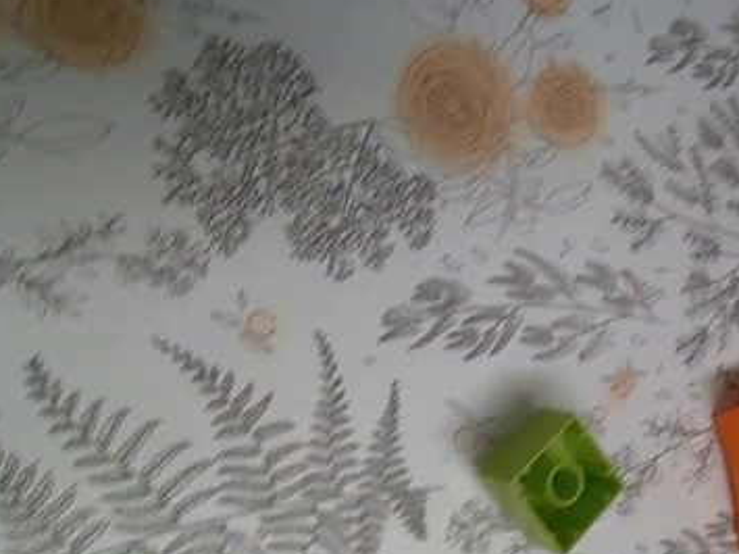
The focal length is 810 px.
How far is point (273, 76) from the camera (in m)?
0.226
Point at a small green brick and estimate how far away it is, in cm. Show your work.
Location: (548, 471)
Edge pixels: (512, 435), (596, 519)
Apparent size = √((596 - 512)² + (519 - 435)²) = 119 px
True size ≈ 3.6 cm
Distance from the camera = focal length × true size / apparent size = 810 × 3.6 / 119 = 24.5 cm
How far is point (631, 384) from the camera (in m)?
0.287
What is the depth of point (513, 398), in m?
0.263
